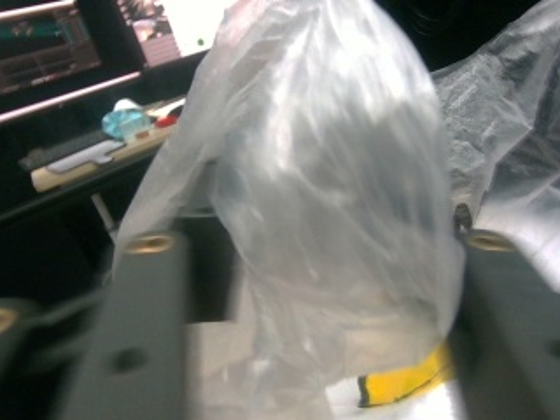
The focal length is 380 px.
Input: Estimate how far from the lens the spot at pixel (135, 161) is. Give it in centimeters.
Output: 97.3cm
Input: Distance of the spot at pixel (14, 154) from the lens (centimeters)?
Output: 133.4cm
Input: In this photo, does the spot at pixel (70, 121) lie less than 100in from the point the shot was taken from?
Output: yes
